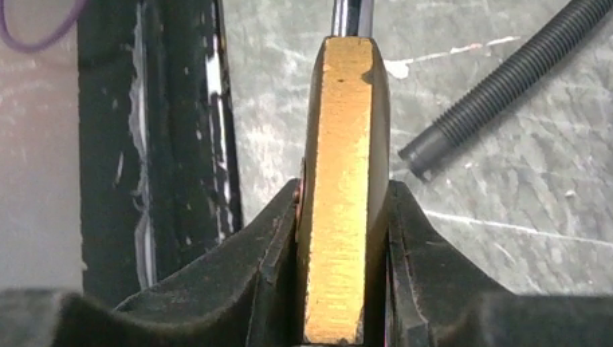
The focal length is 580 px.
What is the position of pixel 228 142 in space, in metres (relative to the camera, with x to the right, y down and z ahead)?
(-0.057, -0.024, 0.441)

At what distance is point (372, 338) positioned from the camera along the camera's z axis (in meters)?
0.10

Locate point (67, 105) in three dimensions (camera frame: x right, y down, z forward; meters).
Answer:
(-0.188, -0.056, 0.481)

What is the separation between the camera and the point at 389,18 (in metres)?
0.42

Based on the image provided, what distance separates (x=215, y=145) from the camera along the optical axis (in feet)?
1.45

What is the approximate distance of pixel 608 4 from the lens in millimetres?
365

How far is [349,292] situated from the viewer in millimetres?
94

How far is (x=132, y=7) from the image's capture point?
18.95 inches

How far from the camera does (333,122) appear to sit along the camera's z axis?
0.10 m

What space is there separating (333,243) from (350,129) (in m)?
0.02

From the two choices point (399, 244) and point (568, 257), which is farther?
point (568, 257)

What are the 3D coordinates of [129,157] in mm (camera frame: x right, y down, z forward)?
(-132, -13, 455)

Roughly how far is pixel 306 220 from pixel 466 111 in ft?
0.97

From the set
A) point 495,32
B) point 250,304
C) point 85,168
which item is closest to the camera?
point 250,304

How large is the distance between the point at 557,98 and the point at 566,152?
0.04 meters

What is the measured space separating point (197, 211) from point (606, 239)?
281 mm

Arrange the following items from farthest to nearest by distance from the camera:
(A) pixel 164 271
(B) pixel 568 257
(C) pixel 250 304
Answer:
(A) pixel 164 271 > (B) pixel 568 257 > (C) pixel 250 304

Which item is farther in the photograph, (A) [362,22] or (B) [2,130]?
(B) [2,130]

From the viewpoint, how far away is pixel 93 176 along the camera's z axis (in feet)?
1.51

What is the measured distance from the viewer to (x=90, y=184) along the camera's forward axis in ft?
1.51

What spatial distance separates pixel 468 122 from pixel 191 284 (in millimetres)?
318
